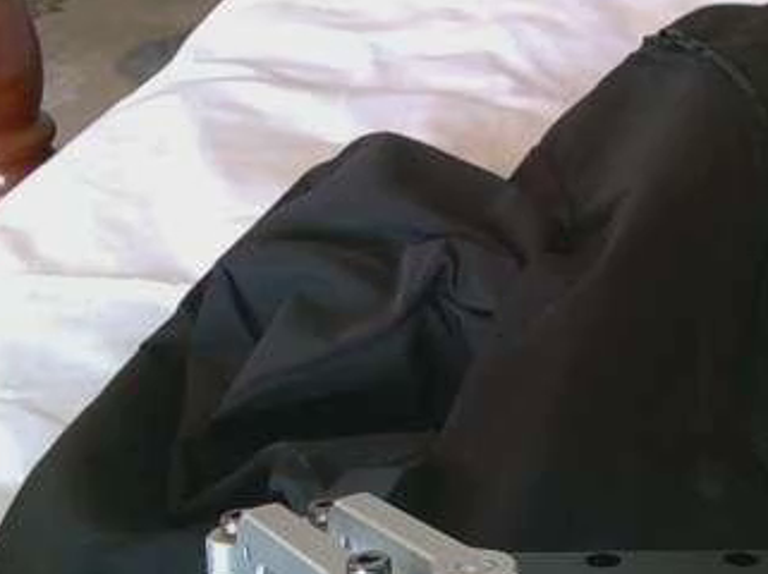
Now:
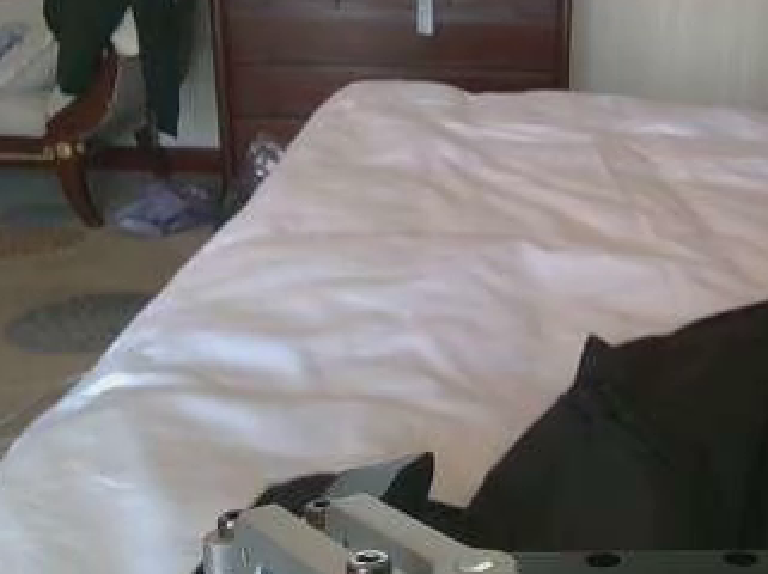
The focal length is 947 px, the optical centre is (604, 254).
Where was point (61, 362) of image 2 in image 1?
hidden
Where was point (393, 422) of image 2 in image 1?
[463, 114]
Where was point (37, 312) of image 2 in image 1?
[144, 47]
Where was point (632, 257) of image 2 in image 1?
out of view
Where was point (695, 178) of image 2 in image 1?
out of view
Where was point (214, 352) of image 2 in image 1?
[278, 46]
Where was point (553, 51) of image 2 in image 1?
out of view
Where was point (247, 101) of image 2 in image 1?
out of view
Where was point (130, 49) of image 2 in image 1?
out of view
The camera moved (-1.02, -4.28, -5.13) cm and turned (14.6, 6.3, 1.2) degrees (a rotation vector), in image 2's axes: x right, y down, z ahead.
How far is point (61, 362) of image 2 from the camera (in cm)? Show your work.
Same point in image 1: hidden, so can't triangulate
Depth: about 199.1 cm
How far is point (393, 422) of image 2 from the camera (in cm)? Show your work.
Same point in image 1: (463, 114)
Lens distortion: small
Without the rotation = (463, 114) rotated by (-14.6, -6.3, -1.2) degrees = (354, 361)
Disparity in y = 361 - 422 = -61 px
Pixels from centre = 361 - 254 = 107 px
Depth = (focal length * move down - pixels from centre * move ahead) / disparity = (947 * (-4.28) - 107 * (-5.13)) / (-61) = (-4053.16 - (-548.91)) / (-61) = -3504.25 / (-61) = 57.4 cm
